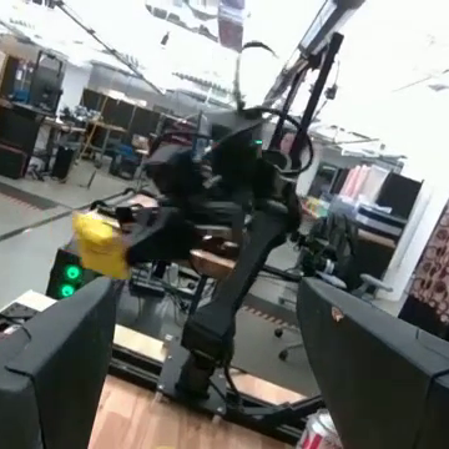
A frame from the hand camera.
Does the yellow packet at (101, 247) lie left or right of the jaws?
From what I can see, left.

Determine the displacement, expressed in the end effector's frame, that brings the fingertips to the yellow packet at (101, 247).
It's 8.3 centimetres to the left, 9.9 centimetres down and 27.1 centimetres forward.

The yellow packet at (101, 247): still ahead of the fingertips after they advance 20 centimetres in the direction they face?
Yes

